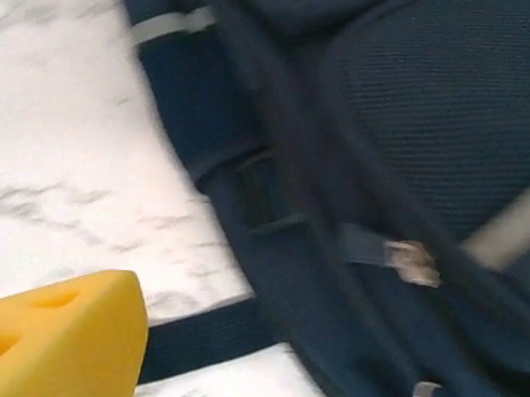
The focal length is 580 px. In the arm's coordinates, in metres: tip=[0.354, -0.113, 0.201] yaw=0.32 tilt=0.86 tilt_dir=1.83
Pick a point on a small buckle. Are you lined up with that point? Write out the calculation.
Small buckle: pixel (412, 259)
Spot straight below the gripper: (333, 324)
Gap right in the picture ≈ 0.023 m
Gap up in the picture ≈ 0.019 m
Picture right, in the arm's axes = (cos(yaw), sin(yaw)) = (cos(0.32), sin(0.32)) = (0.949, 0.315)
Picture up, in the arm's axes = (-sin(yaw), cos(yaw)) = (-0.315, 0.949)
Move = gap right · picture right + gap up · picture up = 0.023 · (0.949, 0.315) + 0.019 · (-0.315, 0.949) = (0.016, 0.025) m
Target = tip + move = (0.354, -0.113) + (0.016, 0.025) = (0.370, -0.088) m
Distance to move = √(0.016² + 0.025²) = 0.030 m
Lined up (within 0.02 m)? 0.030 ≥ 0.02, so no
